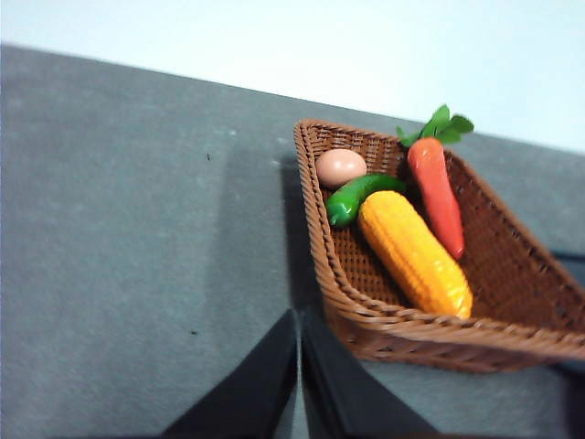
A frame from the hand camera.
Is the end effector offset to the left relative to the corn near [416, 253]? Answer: Yes.
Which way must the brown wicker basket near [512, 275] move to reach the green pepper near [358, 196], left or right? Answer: Left.
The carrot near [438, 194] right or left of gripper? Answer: Right.
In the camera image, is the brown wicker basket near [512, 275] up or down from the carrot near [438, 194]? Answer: Down.
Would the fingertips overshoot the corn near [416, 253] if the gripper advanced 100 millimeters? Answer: No.
